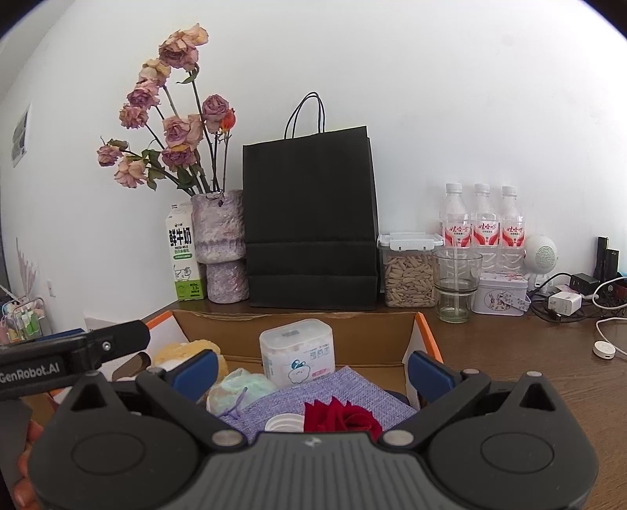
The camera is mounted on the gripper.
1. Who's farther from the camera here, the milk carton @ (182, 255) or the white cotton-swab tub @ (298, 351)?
milk carton
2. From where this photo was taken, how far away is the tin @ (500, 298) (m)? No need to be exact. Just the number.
0.43
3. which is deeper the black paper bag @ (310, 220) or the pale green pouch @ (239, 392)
black paper bag
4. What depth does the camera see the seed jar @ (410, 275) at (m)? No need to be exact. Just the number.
0.49
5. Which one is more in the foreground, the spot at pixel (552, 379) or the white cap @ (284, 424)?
white cap @ (284, 424)
